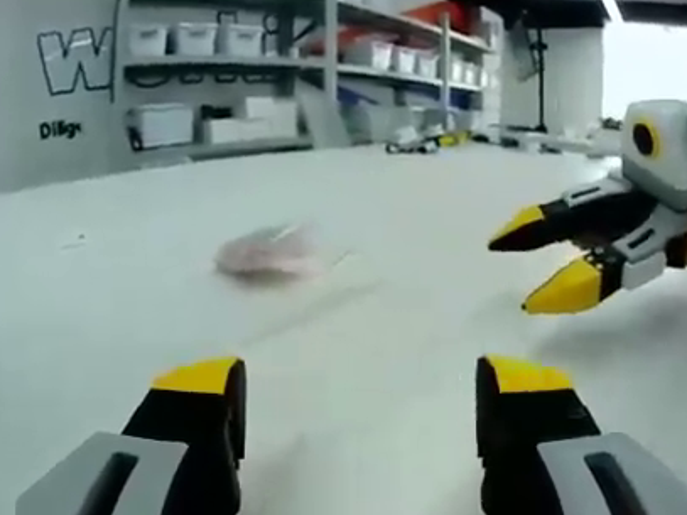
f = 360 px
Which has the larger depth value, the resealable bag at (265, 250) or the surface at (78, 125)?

surface at (78, 125)

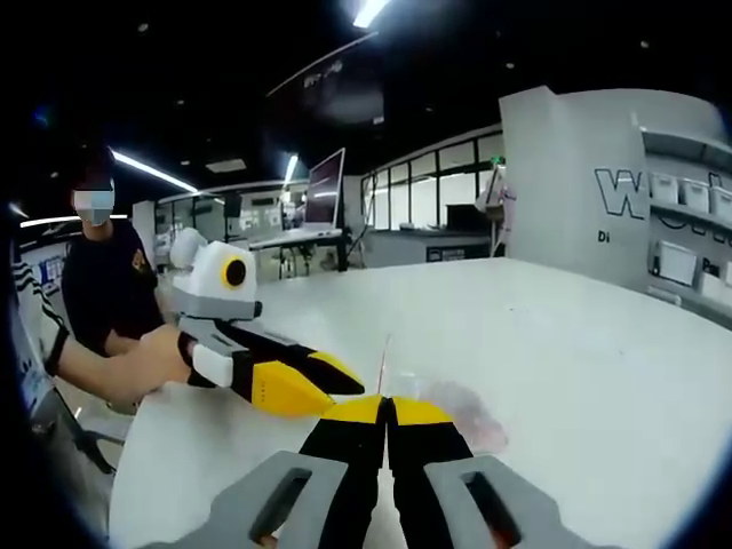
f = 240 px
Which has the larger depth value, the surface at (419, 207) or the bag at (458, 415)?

surface at (419, 207)

